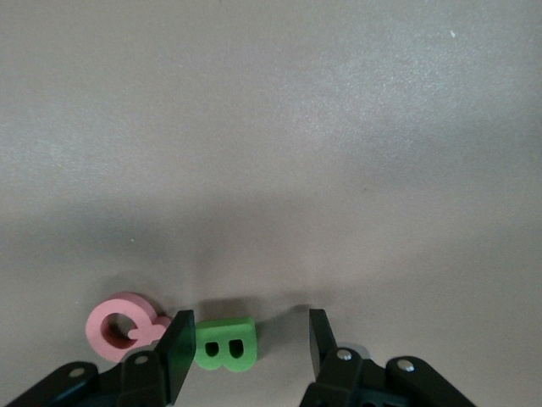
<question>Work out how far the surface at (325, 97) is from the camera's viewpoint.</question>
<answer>~0.149 m</answer>
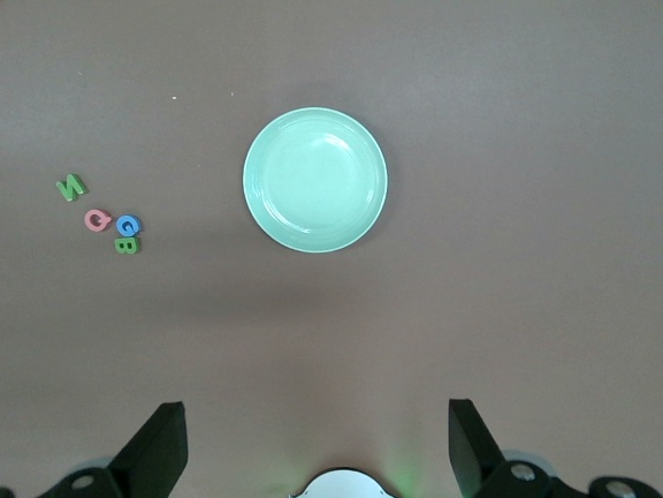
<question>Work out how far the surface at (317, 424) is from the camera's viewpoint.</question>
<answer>~0.721 m</answer>
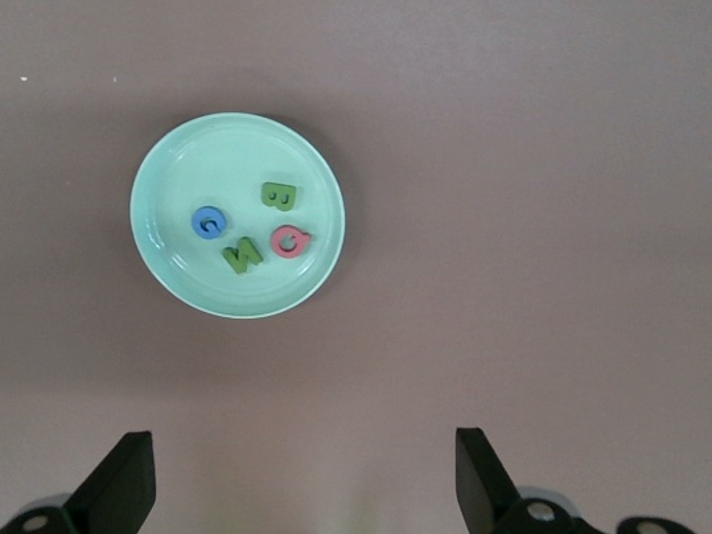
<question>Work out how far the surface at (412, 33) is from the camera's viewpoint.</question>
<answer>~0.438 m</answer>
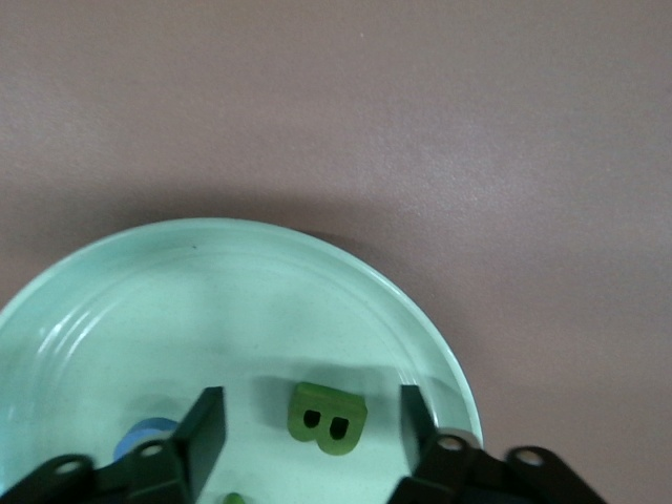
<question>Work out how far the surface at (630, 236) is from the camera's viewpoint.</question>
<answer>~0.164 m</answer>
